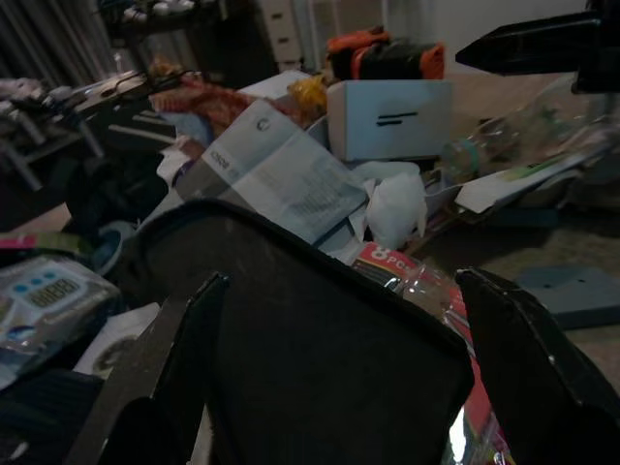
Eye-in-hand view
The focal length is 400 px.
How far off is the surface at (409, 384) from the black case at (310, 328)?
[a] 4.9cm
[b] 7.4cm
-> [a] 4.9cm
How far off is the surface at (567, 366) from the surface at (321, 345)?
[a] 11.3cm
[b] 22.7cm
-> [a] 11.3cm
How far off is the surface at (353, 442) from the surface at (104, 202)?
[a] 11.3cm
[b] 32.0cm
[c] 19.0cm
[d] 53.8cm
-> [b] 32.0cm
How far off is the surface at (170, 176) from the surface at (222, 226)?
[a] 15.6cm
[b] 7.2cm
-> [a] 15.6cm
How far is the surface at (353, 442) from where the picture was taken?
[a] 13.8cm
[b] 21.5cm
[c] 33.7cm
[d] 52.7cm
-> [a] 13.8cm
